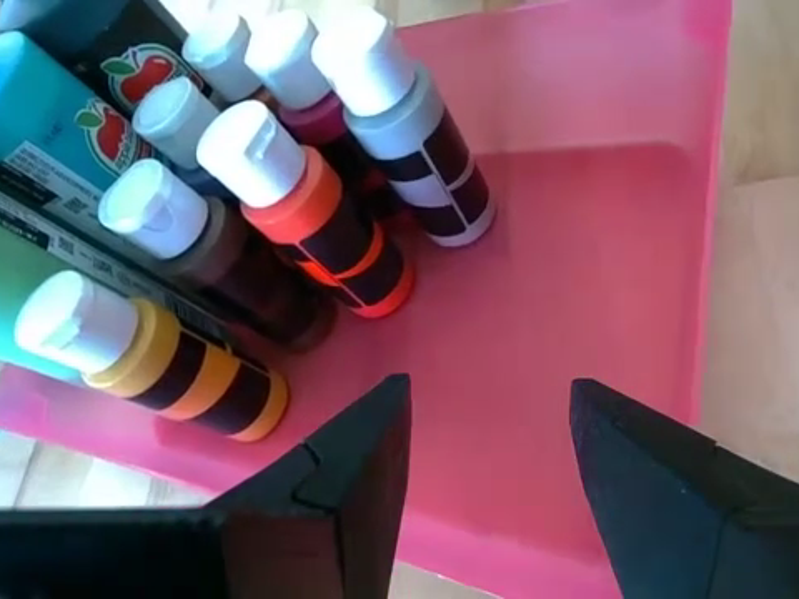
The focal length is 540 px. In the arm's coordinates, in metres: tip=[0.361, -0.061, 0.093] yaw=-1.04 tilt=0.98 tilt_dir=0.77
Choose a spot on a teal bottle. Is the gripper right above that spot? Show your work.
Teal bottle: pixel (5, 115)
Going straight down, the gripper lands at: (563, 500)
Error right in the image ≈ -0.136 m
Error up in the image ≈ 0.094 m
Image right, in the arm's axes = (cos(yaw), sin(yaw)) = (cos(-1.04), sin(-1.04)) = (0.506, -0.862)
Image up, in the arm's axes = (-sin(yaw), cos(yaw)) = (0.862, 0.506)
Move = error right × image right + error up × image up = -0.136 × (0.506, -0.862) + 0.094 × (0.862, 0.506) = (0.012, 0.165) m
New position = tip + move = (0.361, -0.061) + (0.012, 0.165) = (0.373, 0.104) m
Distance to move = √(0.012² + 0.165²) = 0.165 m
Lined up (within 0.02 m)? 0.165 ≥ 0.02, so no
